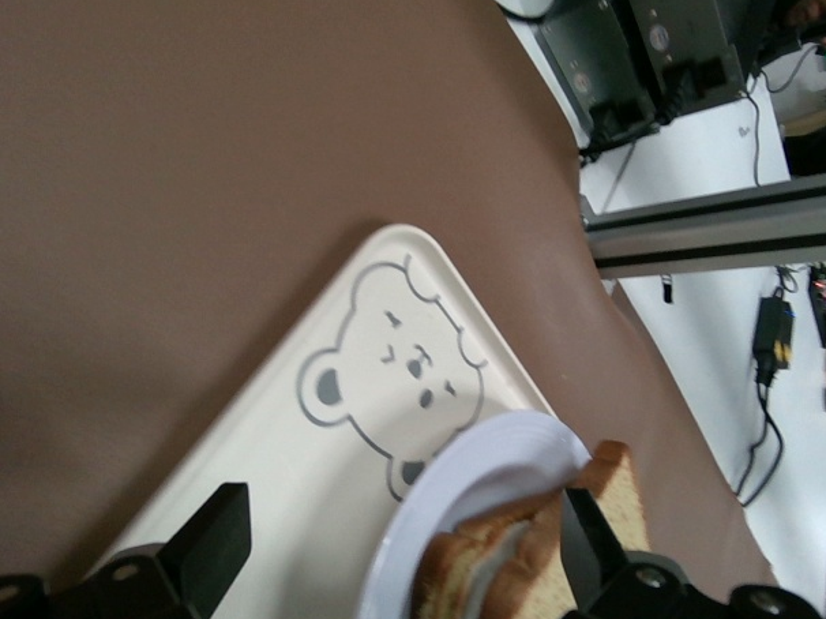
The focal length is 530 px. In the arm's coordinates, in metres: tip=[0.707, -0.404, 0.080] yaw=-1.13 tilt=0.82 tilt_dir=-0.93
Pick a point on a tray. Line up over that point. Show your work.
Tray: pixel (274, 435)
Going straight down, the gripper lands at: (271, 474)
Gap right in the image ≈ 0.001 m
Gap up in the image ≈ 0.016 m
Image right, in the arm's axes = (cos(yaw), sin(yaw)) = (cos(-1.13), sin(-1.13)) = (0.427, -0.904)
Image up, in the arm's axes = (-sin(yaw), cos(yaw)) = (0.904, 0.427)
Move = gap right × image right + gap up × image up = 0.001 × (0.427, -0.904) + 0.016 × (0.904, 0.427) = (0.015, 0.006) m
Goal = tip + move = (0.707, -0.404) + (0.015, 0.006) = (0.722, -0.398) m
Distance to move = √(0.015² + 0.006²) = 0.016 m
Lined up already (within 0.02 m)? 0.016 < 0.02, so yes
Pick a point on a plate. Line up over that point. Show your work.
Plate: pixel (505, 454)
Going straight down, the gripper lands at: (271, 474)
Gap right in the image ≈ 0.124 m
Gap up in the image ≈ -0.007 m (measured parallel to the ground, though from here the point appears above the landing spot)
Image right, in the arm's axes = (cos(yaw), sin(yaw)) = (cos(-1.13), sin(-1.13)) = (0.427, -0.904)
Image up, in the arm's axes = (-sin(yaw), cos(yaw)) = (0.904, 0.427)
Move = gap right × image right + gap up × image up = 0.124 × (0.427, -0.904) + (-0.007) × (0.904, 0.427) = (0.047, -0.115) m
Goal = tip + move = (0.707, -0.404) + (0.047, -0.115) = (0.754, -0.519) m
Distance to move = √(0.047² + (-0.115)²) = 0.124 m
Lined up already (within 0.02 m)? 0.124 ≥ 0.02, so no
